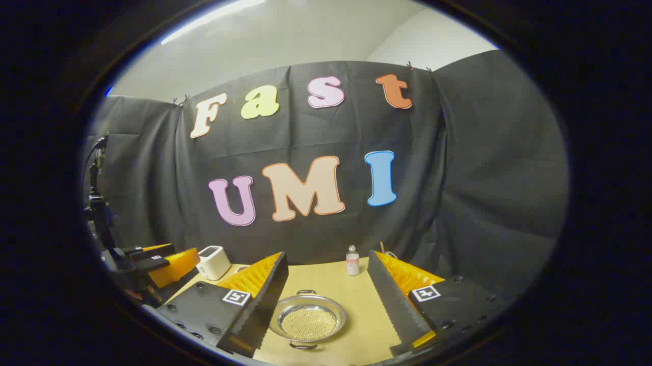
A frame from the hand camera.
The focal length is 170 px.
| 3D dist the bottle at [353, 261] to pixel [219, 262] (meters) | 0.732 |
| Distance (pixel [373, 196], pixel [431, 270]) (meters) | 0.708 |
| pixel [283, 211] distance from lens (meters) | 0.780 |
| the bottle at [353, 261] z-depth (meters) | 0.666 |
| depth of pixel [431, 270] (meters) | 0.758 |
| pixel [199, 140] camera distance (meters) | 0.726 |
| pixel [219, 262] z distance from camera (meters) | 0.685 |
